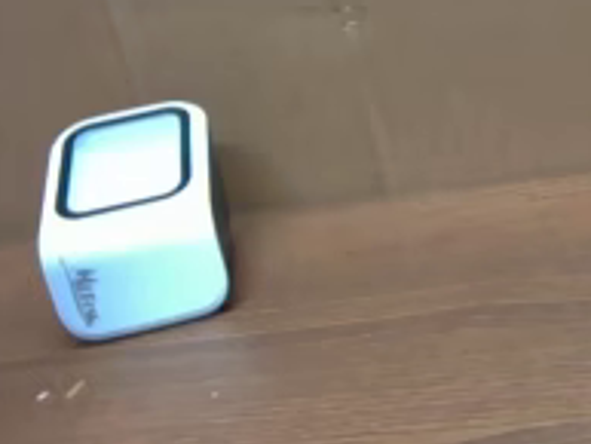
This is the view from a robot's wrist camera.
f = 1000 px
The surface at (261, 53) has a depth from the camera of 65 centimetres.
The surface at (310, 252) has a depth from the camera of 61 centimetres.
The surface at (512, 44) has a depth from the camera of 59 centimetres.
